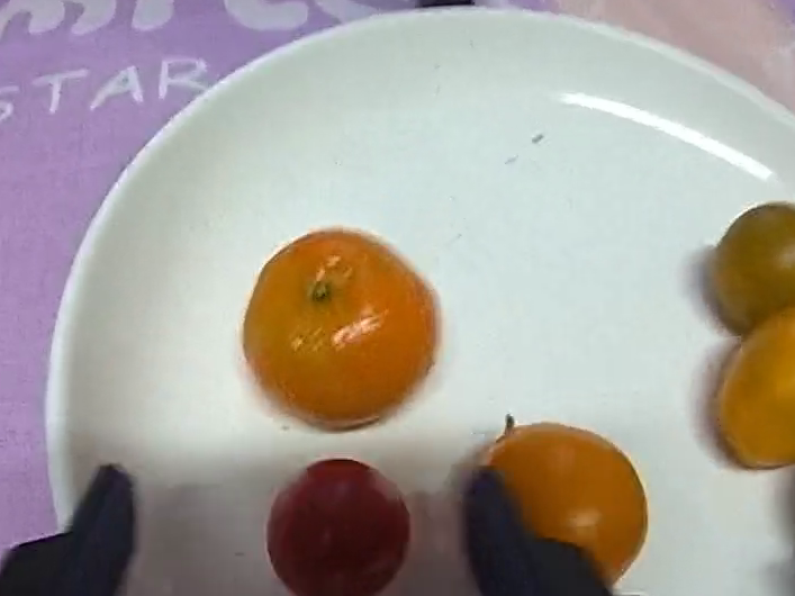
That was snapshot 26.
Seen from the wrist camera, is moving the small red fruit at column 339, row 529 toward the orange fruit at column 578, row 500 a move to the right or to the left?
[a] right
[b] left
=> a
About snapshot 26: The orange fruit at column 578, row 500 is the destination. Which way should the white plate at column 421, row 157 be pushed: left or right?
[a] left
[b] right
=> b
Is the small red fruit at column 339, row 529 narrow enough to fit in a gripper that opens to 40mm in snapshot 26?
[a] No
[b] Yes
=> b
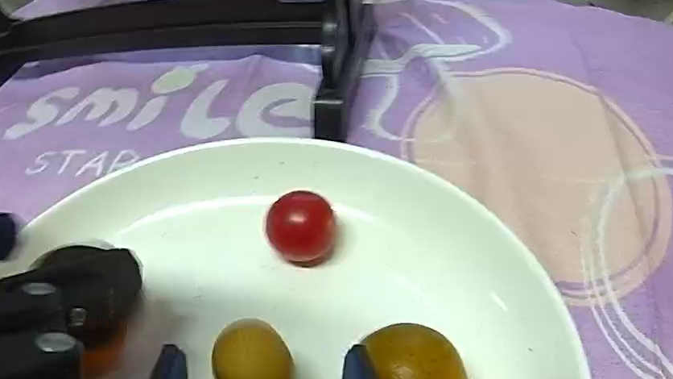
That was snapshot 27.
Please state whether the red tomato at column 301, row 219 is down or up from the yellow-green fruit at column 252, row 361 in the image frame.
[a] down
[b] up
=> b
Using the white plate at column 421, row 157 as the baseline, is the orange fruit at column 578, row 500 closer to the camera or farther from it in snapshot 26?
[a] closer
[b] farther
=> a
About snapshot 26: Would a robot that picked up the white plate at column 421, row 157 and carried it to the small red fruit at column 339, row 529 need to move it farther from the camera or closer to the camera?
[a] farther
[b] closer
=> b
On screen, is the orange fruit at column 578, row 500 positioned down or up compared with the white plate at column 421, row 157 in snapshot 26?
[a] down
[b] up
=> a
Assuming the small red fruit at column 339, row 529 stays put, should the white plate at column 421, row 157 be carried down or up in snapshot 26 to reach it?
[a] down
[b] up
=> a
